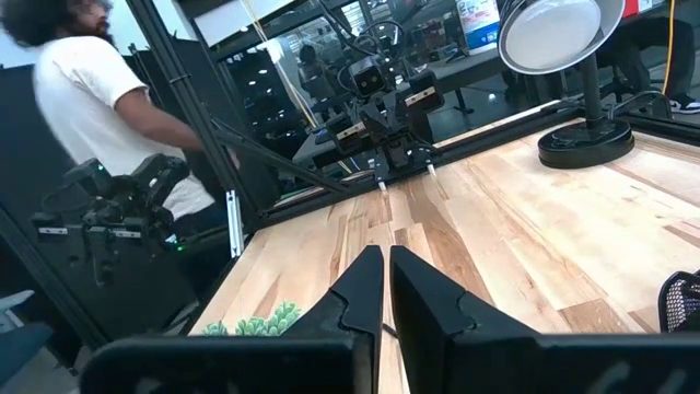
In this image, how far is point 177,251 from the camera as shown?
0.881 meters

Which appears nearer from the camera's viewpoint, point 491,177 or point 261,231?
point 491,177

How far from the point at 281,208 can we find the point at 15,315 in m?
2.003

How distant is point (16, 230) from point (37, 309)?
1.596 ft

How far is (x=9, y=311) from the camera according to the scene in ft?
6.040

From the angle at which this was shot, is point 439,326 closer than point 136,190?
Yes

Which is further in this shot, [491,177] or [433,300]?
[491,177]

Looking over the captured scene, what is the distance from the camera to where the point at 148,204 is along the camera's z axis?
844mm

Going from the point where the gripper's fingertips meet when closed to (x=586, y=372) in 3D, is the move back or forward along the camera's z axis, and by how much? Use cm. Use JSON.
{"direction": "back", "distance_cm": 7.4}

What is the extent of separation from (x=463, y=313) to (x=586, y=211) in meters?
0.442

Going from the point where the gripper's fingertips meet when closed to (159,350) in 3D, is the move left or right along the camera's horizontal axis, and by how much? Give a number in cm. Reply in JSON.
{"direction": "left", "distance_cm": 3.0}

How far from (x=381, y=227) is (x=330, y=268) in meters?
0.119

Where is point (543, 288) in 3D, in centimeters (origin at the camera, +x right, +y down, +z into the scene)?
(17.8, 8.6, 33.7)

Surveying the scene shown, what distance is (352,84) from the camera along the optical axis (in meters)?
0.570

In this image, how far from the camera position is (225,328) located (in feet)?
1.564

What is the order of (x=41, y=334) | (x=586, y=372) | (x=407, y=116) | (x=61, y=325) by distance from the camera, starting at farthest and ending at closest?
1. (x=61, y=325)
2. (x=41, y=334)
3. (x=407, y=116)
4. (x=586, y=372)

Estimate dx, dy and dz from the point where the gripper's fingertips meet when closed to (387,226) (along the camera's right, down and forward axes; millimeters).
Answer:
(41, 28, 483)

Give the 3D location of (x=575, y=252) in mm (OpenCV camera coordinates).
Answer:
(227, 56, 364)

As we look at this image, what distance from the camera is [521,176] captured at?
574 millimetres

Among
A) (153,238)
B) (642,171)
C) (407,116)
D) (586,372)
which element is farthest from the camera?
(153,238)

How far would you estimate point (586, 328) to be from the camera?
279 mm

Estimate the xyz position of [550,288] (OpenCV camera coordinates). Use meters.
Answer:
(0.184, 0.085, 0.334)

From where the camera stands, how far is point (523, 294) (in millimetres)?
338

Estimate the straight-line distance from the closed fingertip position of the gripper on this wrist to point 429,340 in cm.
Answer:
4.2

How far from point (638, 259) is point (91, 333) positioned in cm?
249.6

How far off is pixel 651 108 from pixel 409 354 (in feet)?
2.316

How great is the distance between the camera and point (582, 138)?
1.764ft
